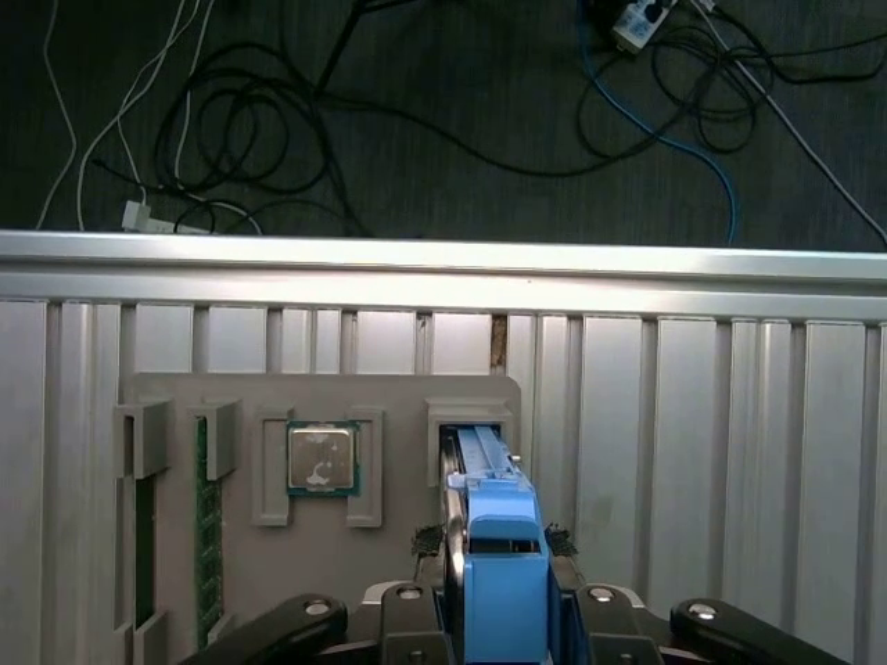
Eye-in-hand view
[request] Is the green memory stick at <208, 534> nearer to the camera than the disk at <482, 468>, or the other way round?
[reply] The disk sits closer.
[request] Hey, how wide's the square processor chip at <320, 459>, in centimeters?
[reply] Close to 3.5 centimeters.
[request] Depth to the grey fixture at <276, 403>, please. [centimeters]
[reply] Around 27.9 centimeters.
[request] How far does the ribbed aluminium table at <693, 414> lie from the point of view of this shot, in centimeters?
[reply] Around 29.0 centimeters.
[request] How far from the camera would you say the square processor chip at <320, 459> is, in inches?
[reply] Roughly 10.6 inches.
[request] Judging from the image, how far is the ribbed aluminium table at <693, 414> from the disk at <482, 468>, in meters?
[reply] I get 0.164 meters.
